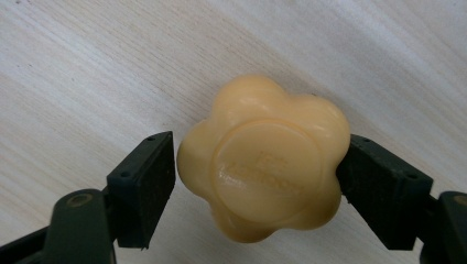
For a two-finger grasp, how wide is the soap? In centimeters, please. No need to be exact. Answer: About 6cm.
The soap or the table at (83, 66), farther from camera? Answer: The table is the farther one.
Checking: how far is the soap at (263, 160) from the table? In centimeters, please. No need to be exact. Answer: roughly 10cm
